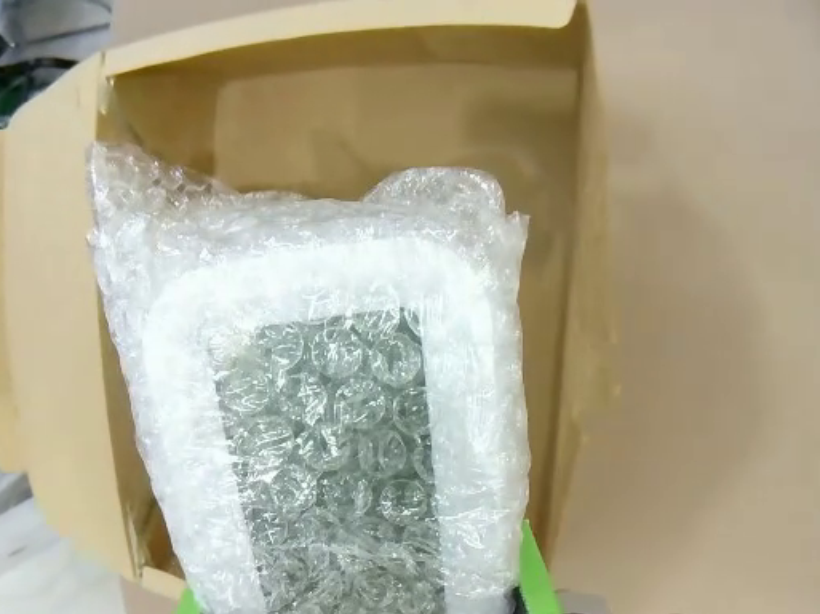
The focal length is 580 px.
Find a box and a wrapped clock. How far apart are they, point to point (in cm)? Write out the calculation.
Box: pixel (322, 96), depth ≈ 24.9 cm
Wrapped clock: pixel (338, 480), depth ≈ 10.7 cm
Difference across the image ≈ 15.7 cm
Depth difference = 24.9 - 10.7 = 14.2 cm
Total distance = sqrt(difference across the image^2 + depth difference^2) = sqrt(15.7^2 + 14.2^2) = 21.2 cm
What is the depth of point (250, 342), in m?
0.100
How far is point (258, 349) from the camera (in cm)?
10.0
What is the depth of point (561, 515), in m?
0.265
